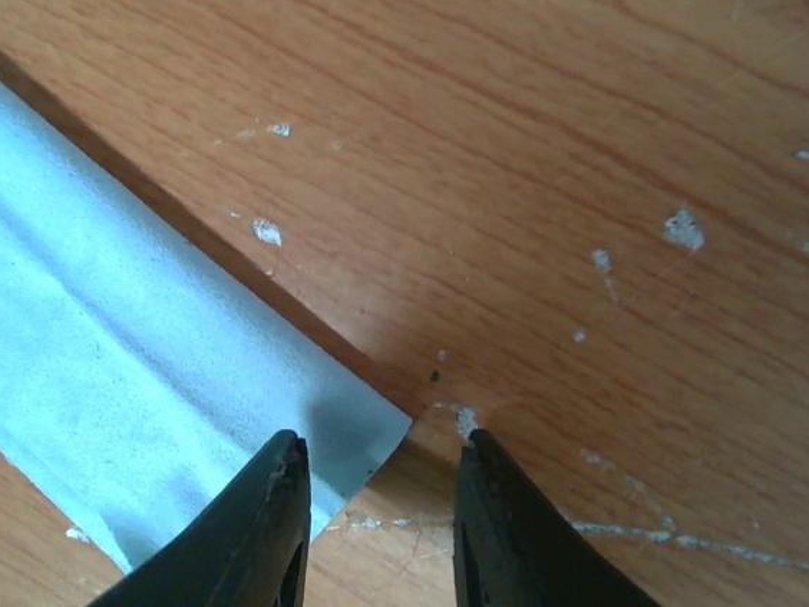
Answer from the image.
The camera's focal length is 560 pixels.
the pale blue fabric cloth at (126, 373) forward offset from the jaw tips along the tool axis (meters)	0.02
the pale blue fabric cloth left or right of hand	left
